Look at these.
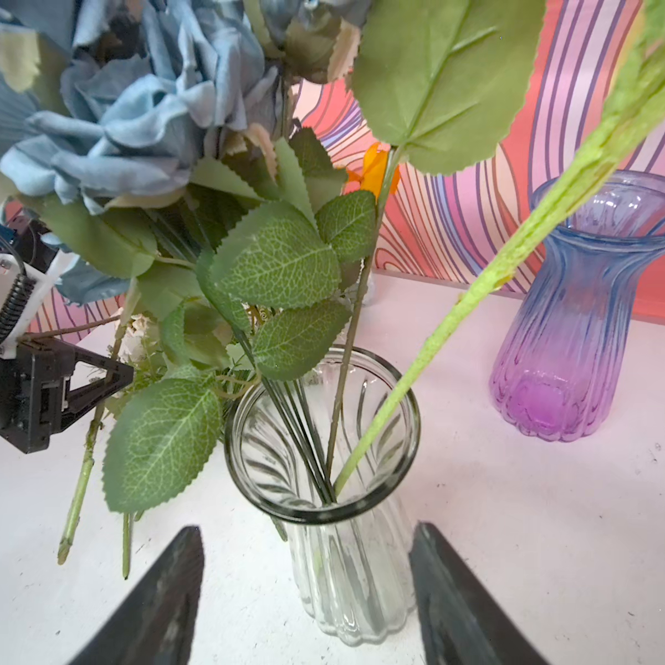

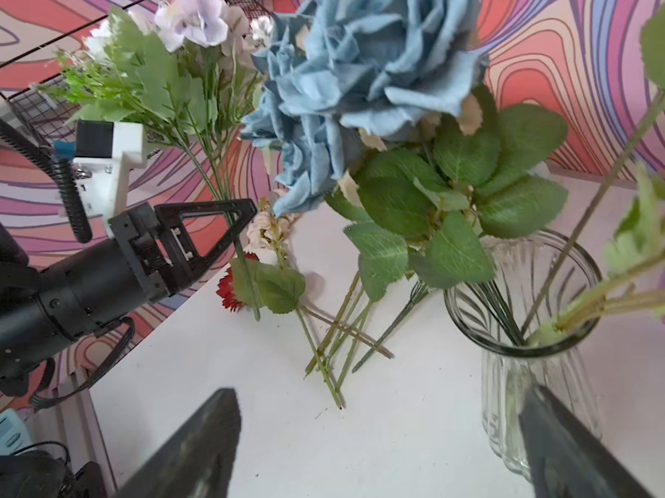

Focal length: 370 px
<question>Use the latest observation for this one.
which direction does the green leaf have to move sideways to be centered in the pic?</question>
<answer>Left</answer>
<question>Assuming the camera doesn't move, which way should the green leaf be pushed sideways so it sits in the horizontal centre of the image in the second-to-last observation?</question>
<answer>Left</answer>
